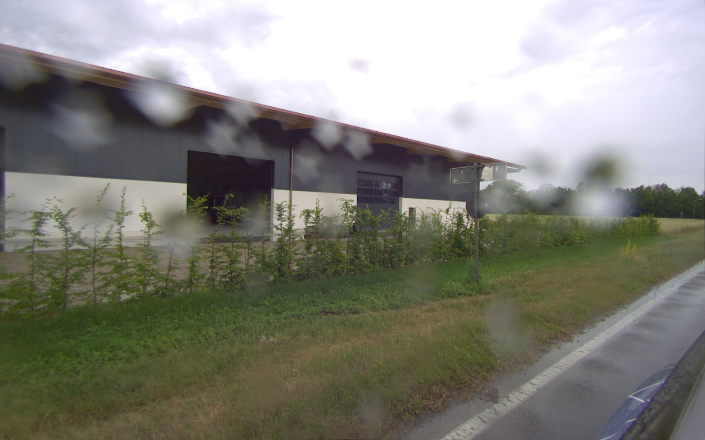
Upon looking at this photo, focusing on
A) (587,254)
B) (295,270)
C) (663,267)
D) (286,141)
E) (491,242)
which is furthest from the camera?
(286,141)

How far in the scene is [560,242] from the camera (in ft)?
59.0

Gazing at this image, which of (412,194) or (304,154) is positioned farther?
(412,194)

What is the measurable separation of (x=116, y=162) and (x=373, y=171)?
20010 millimetres

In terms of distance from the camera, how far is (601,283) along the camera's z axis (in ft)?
25.3

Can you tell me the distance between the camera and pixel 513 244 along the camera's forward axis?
14.9 meters

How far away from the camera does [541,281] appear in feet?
28.5

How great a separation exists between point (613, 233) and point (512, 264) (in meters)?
17.8

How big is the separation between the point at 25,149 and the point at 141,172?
4917 mm

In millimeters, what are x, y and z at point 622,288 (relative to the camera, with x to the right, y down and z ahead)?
(5387, 1362, 7139)

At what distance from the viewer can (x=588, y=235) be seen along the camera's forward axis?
20927mm

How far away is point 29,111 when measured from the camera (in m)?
17.3

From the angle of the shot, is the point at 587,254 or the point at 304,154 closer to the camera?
the point at 587,254

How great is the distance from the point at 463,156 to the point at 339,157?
14.9 metres

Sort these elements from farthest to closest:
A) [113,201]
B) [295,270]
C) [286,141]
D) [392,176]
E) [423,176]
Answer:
[423,176] → [392,176] → [286,141] → [113,201] → [295,270]

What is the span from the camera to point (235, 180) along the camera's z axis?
46.9 meters

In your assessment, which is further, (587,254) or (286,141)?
(286,141)

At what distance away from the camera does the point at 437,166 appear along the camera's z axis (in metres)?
38.6

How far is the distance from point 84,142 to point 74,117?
1.20 metres

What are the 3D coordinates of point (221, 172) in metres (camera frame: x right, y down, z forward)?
(-15.82, -5.19, 45.60)

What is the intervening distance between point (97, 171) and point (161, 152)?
333 centimetres

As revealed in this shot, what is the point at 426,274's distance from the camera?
978 centimetres

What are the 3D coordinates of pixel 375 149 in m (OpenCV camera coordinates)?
(2.50, -5.73, 32.52)
